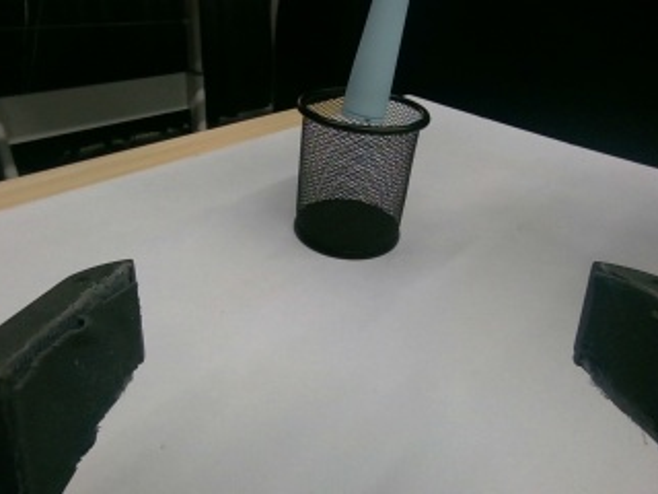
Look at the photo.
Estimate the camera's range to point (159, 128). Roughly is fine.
approx. 85 inches

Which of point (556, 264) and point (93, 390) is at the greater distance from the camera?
point (556, 264)

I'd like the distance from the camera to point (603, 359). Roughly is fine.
approx. 3 inches

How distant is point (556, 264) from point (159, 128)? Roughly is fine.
approx. 85 inches

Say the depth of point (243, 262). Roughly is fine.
approx. 12 inches

